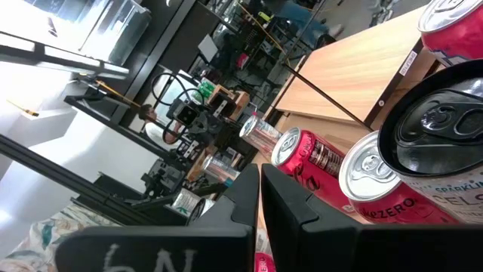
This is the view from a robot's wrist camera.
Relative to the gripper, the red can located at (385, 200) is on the right.
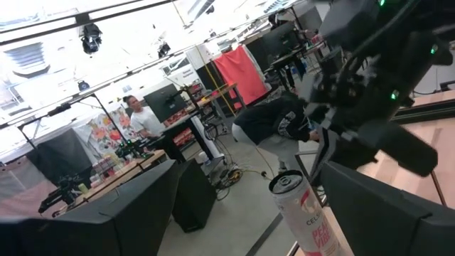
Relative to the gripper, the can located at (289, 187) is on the right.
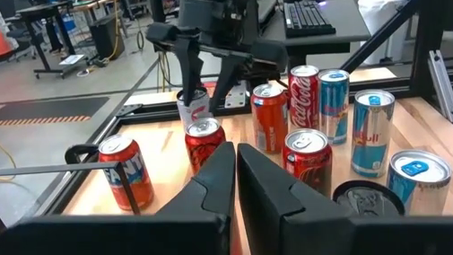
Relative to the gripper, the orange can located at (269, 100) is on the right.
